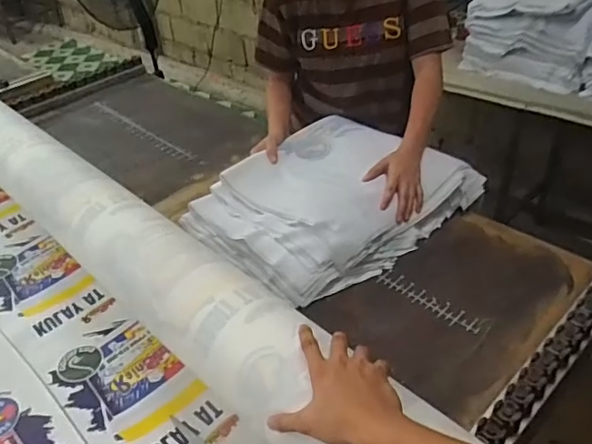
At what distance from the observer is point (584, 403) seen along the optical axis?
157.7cm

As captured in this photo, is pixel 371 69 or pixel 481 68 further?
pixel 481 68

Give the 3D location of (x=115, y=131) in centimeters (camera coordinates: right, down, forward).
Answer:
(-53.3, -26.8, 159.1)

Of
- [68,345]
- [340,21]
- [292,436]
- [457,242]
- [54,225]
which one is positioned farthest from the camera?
[340,21]

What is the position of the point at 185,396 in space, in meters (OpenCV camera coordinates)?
(-0.169, 0.268, 0.832)

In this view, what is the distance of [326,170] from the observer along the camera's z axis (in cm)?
119.3

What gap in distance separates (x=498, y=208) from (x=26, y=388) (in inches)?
74.94

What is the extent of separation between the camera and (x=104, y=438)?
2.566 ft

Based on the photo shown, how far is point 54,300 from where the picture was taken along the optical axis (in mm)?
1022

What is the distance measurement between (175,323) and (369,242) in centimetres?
42.4

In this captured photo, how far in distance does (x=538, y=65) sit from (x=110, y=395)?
5.858ft

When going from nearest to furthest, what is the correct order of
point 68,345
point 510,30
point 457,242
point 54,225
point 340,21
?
point 68,345
point 54,225
point 457,242
point 340,21
point 510,30

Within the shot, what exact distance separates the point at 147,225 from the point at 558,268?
0.743 m

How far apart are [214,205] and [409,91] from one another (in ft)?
1.871

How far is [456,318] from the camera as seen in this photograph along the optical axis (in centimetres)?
95.2

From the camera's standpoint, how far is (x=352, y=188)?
1.130 metres

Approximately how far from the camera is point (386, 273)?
3.475 ft

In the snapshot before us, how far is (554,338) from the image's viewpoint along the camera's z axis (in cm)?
85.9

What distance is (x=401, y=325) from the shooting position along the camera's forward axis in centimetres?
93.8

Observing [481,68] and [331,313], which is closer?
[331,313]

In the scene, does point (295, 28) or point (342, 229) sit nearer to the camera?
point (342, 229)

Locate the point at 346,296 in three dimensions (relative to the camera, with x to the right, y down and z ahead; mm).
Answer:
(92, 138, 1021)

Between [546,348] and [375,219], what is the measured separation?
369 millimetres
